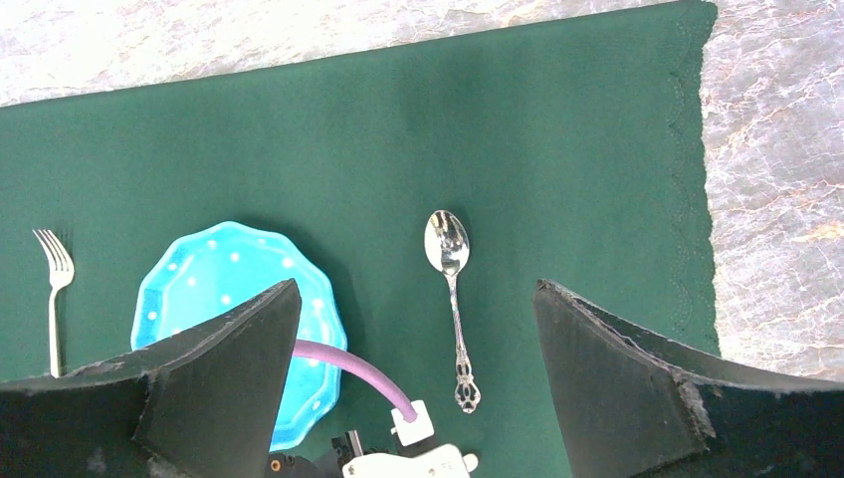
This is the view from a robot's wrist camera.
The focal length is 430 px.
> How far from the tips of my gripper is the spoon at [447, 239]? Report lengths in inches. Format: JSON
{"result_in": 7.6}
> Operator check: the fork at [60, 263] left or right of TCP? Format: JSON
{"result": "left"}
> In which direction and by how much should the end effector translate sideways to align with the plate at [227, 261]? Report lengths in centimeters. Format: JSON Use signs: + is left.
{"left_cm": 16.7}
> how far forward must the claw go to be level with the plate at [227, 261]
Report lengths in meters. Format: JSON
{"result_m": 0.141}
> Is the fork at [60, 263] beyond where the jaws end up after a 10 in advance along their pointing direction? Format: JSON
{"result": false}
